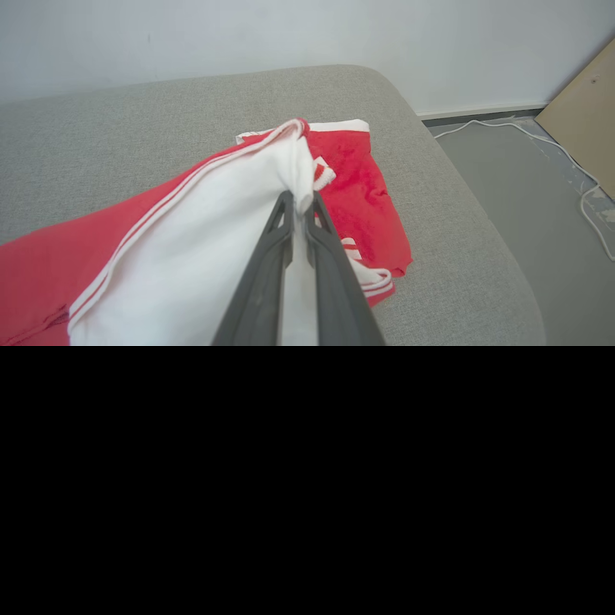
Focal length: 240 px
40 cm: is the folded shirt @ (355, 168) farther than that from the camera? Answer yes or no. no
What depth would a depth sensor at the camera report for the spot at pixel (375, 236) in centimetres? 20.7 cm
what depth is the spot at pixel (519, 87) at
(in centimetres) 74.5 cm
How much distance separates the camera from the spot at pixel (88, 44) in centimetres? 42.0 cm
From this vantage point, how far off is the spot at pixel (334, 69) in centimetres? 43.4 cm
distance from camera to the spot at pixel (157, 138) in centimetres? 28.4 cm
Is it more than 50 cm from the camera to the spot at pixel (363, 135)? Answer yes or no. no
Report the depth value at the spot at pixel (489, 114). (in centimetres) 82.2 cm
